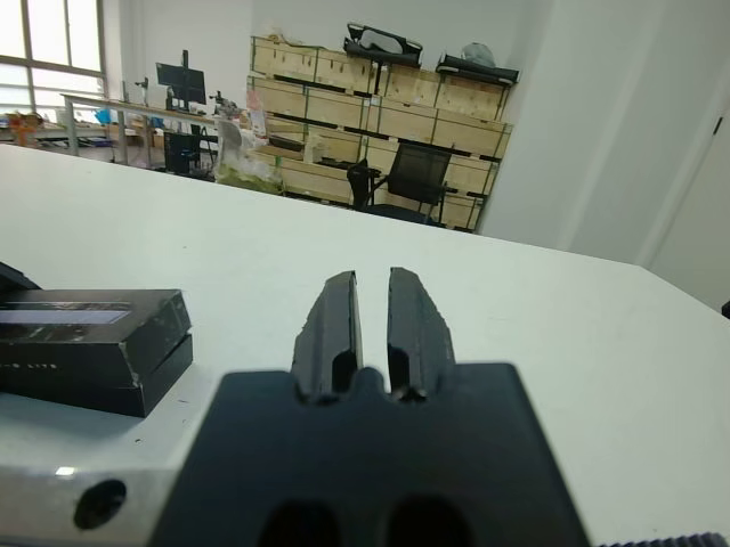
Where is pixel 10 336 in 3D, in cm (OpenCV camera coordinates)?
(-17.3, 2.1, 15.4)

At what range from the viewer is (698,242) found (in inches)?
82.40

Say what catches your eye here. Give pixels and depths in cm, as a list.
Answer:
- box [106,376]: 15.6 cm
- lid [92,317]: 16.6 cm
- office chair [408,177]: 254.6 cm

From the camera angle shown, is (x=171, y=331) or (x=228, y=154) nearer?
(x=171, y=331)

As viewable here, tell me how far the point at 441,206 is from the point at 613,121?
1.25 meters

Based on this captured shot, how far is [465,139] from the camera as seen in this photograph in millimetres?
2662

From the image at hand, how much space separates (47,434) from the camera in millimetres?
147

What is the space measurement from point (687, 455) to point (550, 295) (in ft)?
0.87

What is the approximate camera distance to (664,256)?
2.35 metres

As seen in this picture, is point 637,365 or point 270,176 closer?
point 637,365

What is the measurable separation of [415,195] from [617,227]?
1479mm

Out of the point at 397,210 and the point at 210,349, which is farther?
the point at 397,210

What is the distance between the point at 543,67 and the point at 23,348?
2.87 m

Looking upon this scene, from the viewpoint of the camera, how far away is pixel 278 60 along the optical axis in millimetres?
2733

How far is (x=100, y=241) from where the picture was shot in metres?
0.35

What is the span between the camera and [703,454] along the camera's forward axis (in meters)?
0.21

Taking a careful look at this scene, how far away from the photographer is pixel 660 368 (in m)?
0.31

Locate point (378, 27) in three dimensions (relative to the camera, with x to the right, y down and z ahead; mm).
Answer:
(11, -2119, 2694)
